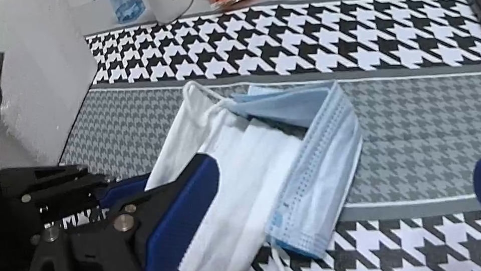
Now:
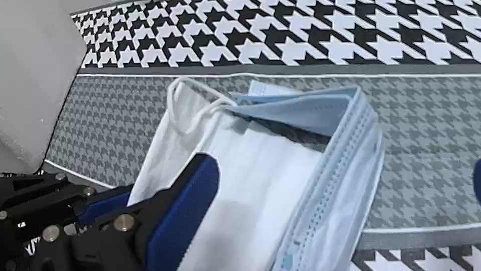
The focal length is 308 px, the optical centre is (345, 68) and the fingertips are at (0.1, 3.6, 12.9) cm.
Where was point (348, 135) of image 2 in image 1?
[327, 119]
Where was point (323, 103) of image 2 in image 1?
[308, 96]
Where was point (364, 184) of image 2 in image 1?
[344, 162]
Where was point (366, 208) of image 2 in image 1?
[346, 184]
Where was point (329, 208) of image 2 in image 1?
[314, 179]
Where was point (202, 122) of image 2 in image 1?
[210, 118]
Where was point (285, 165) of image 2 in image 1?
[280, 153]
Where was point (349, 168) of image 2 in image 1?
[329, 147]
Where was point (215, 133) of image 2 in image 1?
[221, 129]
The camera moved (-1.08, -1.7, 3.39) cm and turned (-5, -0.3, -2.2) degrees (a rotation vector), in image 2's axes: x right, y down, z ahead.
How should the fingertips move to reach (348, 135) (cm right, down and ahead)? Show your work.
In image 1: (327, 119)
Lens distortion: small
With the camera's turn undone = (327, 119) rotated by (5, 0.3, 2.2) degrees = (327, 91)
Parallax in y = 91 - 135 = -44 px
Pixels from centre = 91 - 68 = 23 px
Depth = (focal length × move down - pixels from centre × move ahead) / parallax = (308 × (-1.7) - 23 × 3.39) / (-44) = (-523.6 - 77.97) / (-44) = -601.57 / (-44) = 13.7 cm
Right of the camera = (x - centre x) × depth / focal length = (348 - 345) × 13.7 / 308 = 0.1 cm
Down from the camera = (y - centre y) × depth / focal length = (135 - 68) × 13.7 / 308 = 3.0 cm
From the fingertips = (right, down, depth) - fingertips = (0.1, 3.0, 13.7) - (0.1, 3.6, 12.9) = (0.0, -0.6, 0.8) cm
Between the fingers? maybe
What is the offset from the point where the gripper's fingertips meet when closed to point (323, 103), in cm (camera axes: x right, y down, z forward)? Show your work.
In image 1: (308, 96)
Lens distortion: small
With the camera's turn undone = (308, 96) rotated by (5, 0.3, 2.2) degrees = (309, 68)
Parallax in y = 68 - 103 = -35 px
Pixels from centre = 68 - 68 = 0 px
Depth = (focal length × move down - pixels from centre × move ahead) / parallax = (308 × (-1.7) - 0 × 3.39) / (-35) = (-523.6 - 0) / (-35) = -523.6 / (-35) = 15.0 cm
Right of the camera = (x - centre x) × depth / focal length = (323 - 345) × 15.0 / 308 = -1.1 cm
Down from the camera = (y - centre y) × depth / focal length = (103 - 68) × 15.0 / 308 = 1.7 cm
From the fingertips = (right, down, depth) - fingertips = (-1.1, 1.7, 15.0) - (0.1, 3.6, 12.9) = (-1.2, -1.9, 2.1) cm
Between the fingers? no
